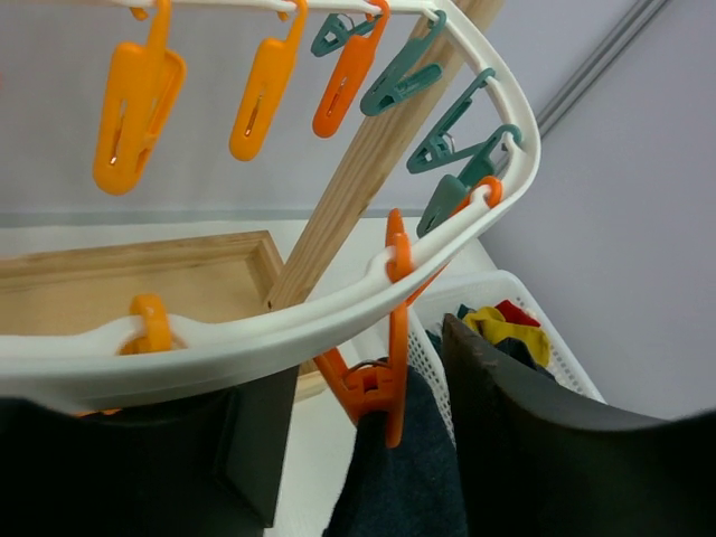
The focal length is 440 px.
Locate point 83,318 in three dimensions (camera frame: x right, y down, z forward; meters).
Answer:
(-0.318, 0.056, 0.492)

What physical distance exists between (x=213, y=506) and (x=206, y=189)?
0.637 metres

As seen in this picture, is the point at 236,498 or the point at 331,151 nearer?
the point at 236,498

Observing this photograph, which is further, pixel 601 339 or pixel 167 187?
pixel 601 339

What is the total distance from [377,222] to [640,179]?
0.457 meters

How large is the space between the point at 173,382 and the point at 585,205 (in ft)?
2.843

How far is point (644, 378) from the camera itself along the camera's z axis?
75.1 centimetres

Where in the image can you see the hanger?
(336,319)

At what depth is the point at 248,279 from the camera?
2.043 ft

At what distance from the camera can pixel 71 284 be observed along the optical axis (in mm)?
503

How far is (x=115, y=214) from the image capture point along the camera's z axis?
2.001 feet

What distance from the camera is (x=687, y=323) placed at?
694 mm

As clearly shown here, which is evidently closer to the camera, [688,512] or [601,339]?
[688,512]

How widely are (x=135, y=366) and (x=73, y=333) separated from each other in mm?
493

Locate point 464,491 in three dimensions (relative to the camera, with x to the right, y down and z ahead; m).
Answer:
(0.027, 0.059, 0.115)

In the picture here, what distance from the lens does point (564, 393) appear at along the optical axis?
0.272ft

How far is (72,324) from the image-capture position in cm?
48.2

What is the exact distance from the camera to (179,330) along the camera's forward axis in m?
0.083
